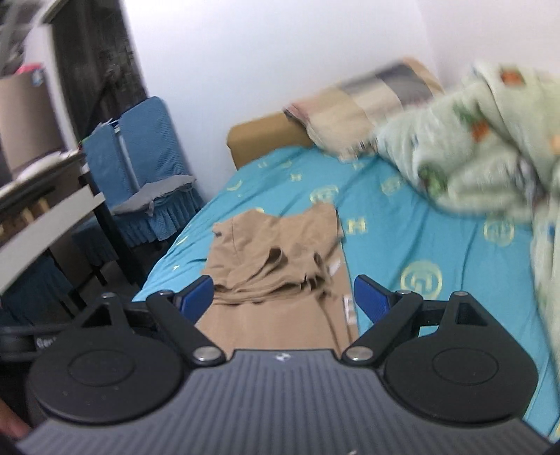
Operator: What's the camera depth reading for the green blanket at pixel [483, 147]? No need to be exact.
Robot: 342 mm.
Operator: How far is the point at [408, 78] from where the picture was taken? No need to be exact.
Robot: 892 mm.
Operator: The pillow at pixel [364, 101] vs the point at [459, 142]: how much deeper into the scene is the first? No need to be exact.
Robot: 540 mm.
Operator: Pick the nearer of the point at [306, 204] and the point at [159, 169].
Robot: The point at [306, 204].
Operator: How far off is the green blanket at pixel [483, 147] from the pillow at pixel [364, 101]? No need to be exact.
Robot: 663 mm.
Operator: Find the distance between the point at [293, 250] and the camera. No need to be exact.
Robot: 441 mm.
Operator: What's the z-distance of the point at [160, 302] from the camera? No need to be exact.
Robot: 81 mm.
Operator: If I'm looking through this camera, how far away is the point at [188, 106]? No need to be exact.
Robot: 1272 mm.
